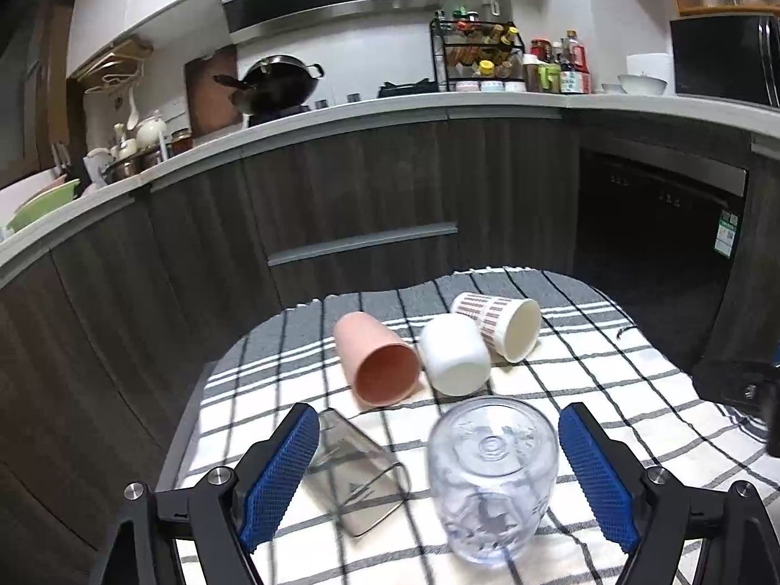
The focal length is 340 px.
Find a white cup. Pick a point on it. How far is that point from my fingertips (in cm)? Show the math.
Where the fingertips would meet: pixel (437, 403), depth ≈ 13.1 cm
White cup: pixel (455, 354), depth ≈ 32.1 cm
Ahead = object depth - fingertip depth = 32.1 - 13.1 = 19.0 cm
Right of the fingertips ≈ 1.6 cm
Down from the fingertips ≈ 0.3 cm
Distance = √(ahead² + right² + down²) = √(19.0² + 1.6² + 0.3²) = 19.1 cm
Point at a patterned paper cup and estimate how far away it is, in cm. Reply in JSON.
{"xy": [500, 324], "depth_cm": 35.4}
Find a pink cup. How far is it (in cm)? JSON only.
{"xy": [379, 365], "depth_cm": 35.5}
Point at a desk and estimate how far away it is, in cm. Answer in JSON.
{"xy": [636, 382], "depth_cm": 32.9}
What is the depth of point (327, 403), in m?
0.350
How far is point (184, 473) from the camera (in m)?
0.740
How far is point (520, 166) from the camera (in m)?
0.944
